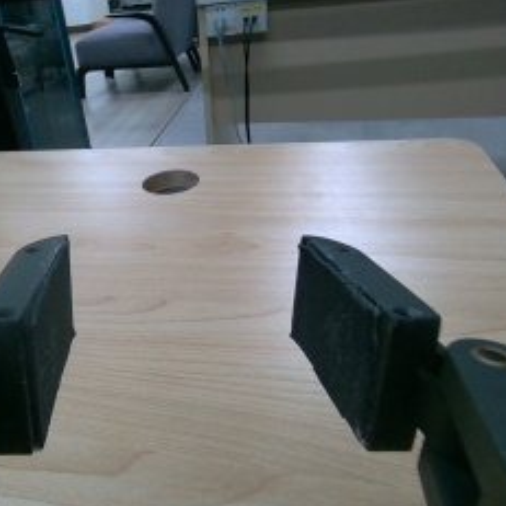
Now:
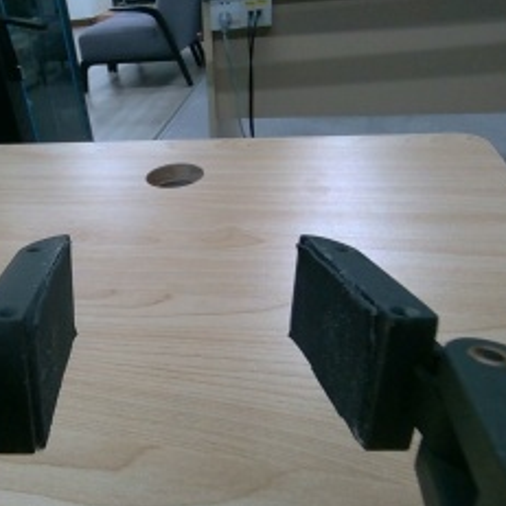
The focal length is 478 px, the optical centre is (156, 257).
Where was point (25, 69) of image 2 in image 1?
[22, 75]
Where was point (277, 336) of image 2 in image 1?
[271, 341]
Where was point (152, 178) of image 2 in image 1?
[148, 185]
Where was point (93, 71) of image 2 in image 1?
[89, 77]
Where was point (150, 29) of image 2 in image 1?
[146, 35]
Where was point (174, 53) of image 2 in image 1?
[170, 59]
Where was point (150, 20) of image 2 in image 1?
[146, 27]
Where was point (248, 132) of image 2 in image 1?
[244, 138]
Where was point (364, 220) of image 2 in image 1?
[358, 225]
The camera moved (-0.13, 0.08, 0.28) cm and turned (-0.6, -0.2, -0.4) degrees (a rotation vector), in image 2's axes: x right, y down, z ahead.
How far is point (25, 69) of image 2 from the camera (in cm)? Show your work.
Same point in image 1: (22, 75)
Lens distortion: small
With the camera's turn undone = (22, 75) rotated by (0.6, 0.2, 0.4) degrees = (25, 68)
Disparity in y = 68 - 69 = -1 px, too small to triangulate
Estimated depth ≈ 165.4 cm
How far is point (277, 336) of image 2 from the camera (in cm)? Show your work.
Same point in image 1: (271, 341)
Lens distortion: small
With the camera's turn undone = (271, 341) rotated by (0.6, 0.2, 0.4) degrees = (272, 337)
Disparity in x = 272 - 277 = -5 px, too small to triangulate
Estimated depth ≈ 23.4 cm
